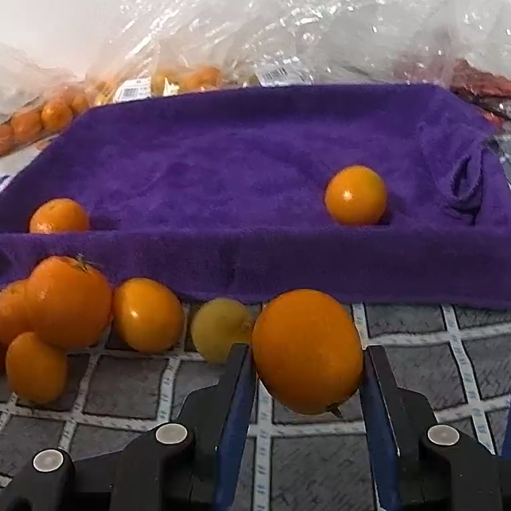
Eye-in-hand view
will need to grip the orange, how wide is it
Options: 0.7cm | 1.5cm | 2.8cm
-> 2.8cm
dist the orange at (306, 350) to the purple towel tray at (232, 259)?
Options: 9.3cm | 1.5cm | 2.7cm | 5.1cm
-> 9.3cm
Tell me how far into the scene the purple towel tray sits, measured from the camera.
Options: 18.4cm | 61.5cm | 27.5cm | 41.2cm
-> 18.4cm
